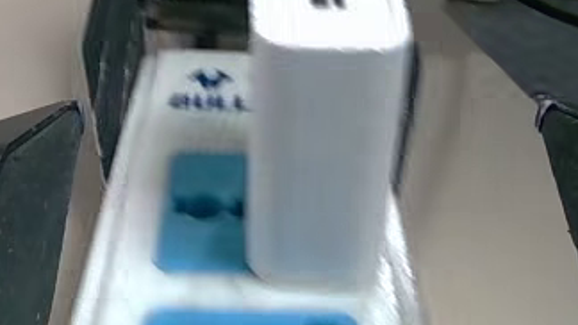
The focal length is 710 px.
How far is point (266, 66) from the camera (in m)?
0.10
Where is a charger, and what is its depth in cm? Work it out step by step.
Location: (330, 106)
Edges: (251, 116), (404, 117)
Apparent size = √((404 − 251)² + (117 − 116)²) = 153 px
True size ≈ 2.4 cm
Depth = focal length × true size / apparent size = 710 × 2.4 / 153 = 11.1 cm
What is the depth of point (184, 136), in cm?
15.6
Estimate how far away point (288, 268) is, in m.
0.12
